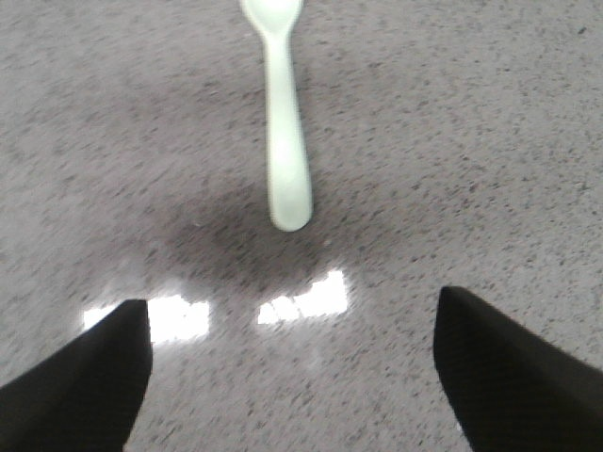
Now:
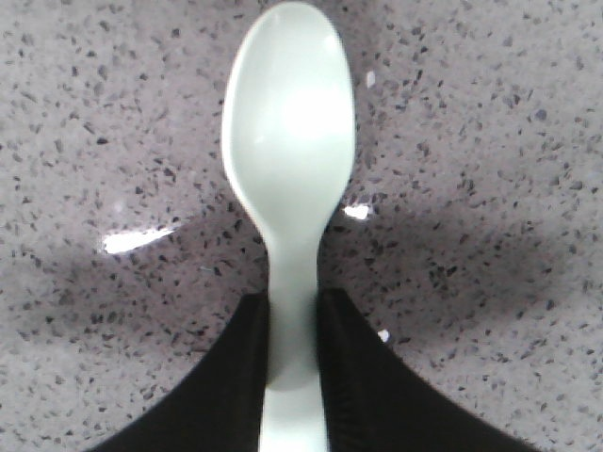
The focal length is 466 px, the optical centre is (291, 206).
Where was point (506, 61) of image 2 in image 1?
out of view
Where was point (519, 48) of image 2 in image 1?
out of view
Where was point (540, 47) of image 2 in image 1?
out of view
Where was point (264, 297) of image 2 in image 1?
on the gripper
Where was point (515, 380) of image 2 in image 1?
[414, 124]
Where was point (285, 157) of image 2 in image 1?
out of view
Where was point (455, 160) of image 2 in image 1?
[374, 13]
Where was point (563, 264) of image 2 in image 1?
[430, 64]
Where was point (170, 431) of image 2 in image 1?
on the gripper
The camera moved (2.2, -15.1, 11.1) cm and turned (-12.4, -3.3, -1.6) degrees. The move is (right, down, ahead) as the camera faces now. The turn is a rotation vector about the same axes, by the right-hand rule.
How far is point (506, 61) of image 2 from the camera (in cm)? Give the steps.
Match in image 1: out of view, so can't triangulate
Depth by eye: about 12.0 cm
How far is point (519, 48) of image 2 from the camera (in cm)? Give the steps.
Match in image 1: out of view, so can't triangulate
Depth by eye: about 12.0 cm
